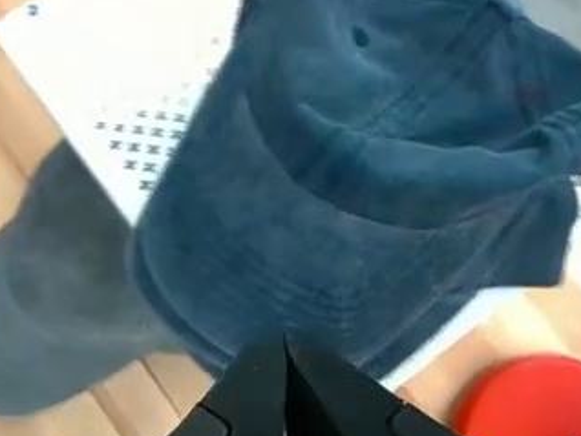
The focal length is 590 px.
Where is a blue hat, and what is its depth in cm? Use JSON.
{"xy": [404, 119], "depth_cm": 25.0}
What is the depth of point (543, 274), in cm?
29.7
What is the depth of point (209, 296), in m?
0.24
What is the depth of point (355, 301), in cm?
24.0
